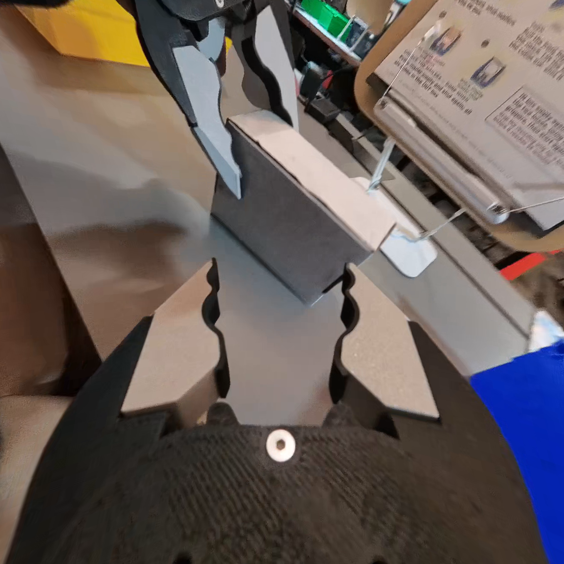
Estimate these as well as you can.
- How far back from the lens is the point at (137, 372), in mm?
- Roughly 69 millimetres
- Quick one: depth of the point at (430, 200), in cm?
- Roughly 217.7 centimetres
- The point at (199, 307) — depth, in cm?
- Roughly 9.4 centimetres
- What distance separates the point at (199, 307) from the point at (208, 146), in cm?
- Roughly 14.4 centimetres
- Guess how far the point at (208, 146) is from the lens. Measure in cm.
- Roughly 18.0 centimetres
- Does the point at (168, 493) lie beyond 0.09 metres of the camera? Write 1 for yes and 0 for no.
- 0
